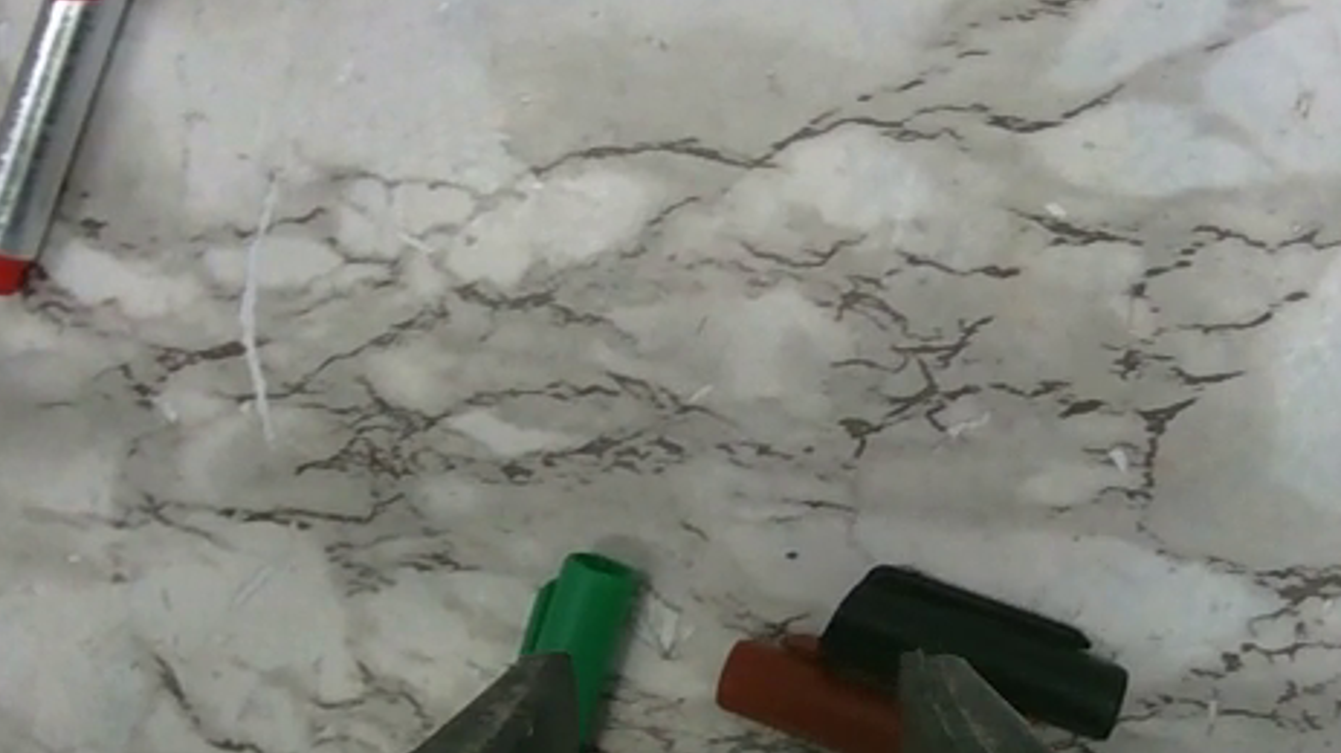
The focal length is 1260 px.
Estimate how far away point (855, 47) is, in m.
0.175
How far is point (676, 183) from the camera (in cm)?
18.4
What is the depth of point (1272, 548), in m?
0.171
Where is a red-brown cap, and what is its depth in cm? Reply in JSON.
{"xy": [800, 690], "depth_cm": 17.9}
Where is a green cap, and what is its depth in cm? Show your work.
Pixel: (580, 618)
Opposite edges: (524, 630), (623, 663)
Span in pixels = sqrt((623 - 524)**2 + (663 - 630)**2) = 104 px
True span ~ 1.6 cm
Depth = focal length * true span / span in pixels = 1260 * 1.6 / 104 = 19.4 cm
